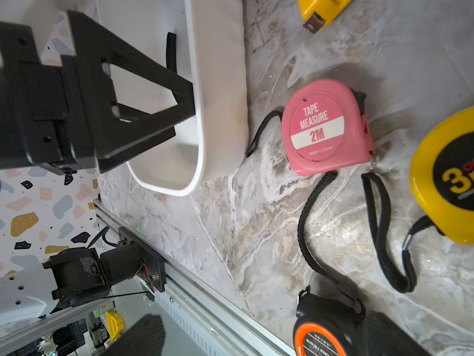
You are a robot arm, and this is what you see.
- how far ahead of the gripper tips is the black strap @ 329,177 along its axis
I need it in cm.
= 9.6
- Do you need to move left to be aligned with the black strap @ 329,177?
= No
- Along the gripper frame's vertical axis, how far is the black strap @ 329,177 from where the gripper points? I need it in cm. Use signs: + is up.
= 2.3
